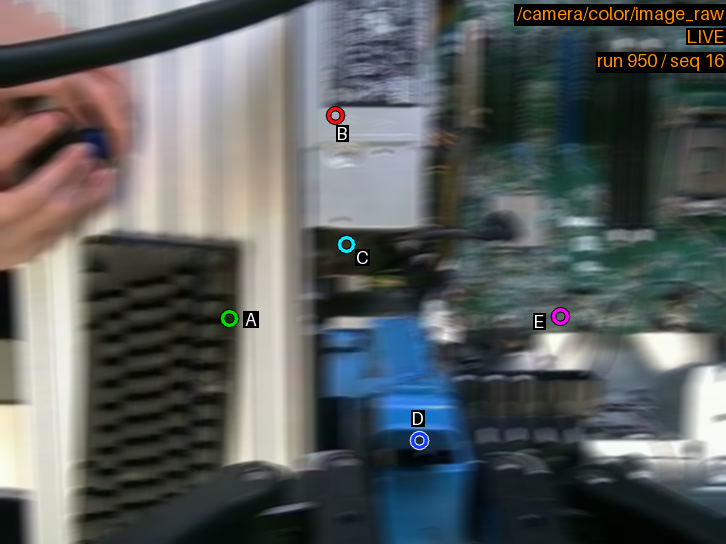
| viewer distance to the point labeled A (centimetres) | 44.0 |
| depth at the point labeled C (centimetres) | 42.3 |
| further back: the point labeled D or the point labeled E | point labeled E |
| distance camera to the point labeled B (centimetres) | 27.7 |
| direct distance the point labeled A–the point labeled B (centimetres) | 22.7 |
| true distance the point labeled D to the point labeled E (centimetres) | 35.1 |
